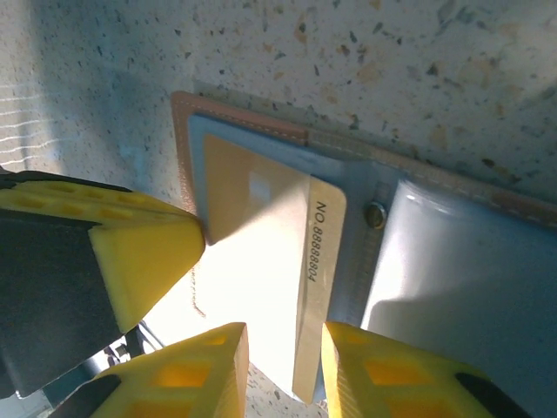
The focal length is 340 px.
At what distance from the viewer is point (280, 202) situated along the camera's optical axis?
8.6cm

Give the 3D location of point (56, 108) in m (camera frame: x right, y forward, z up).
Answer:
(-0.145, 0.218, 0.067)

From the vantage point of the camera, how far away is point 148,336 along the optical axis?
0.880 feet

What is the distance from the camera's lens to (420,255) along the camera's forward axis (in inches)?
2.74

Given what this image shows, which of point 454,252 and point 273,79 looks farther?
point 273,79

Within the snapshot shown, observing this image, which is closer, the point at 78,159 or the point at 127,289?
the point at 127,289

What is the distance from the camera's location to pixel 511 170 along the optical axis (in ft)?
0.20

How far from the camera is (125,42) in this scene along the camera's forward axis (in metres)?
0.13

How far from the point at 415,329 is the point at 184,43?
0.11 meters

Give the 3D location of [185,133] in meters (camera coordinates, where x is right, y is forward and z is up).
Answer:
(-0.034, 0.124, 0.029)

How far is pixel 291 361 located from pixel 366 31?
96mm

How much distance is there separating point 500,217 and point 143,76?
0.13 meters

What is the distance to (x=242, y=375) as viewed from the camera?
0.269 ft

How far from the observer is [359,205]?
0.07 m

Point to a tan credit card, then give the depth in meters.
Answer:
[252,261], 0.105 meters

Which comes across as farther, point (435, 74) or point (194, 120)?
point (194, 120)

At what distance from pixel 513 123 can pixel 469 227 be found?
0.066ft

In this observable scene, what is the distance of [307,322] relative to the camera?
0.10m
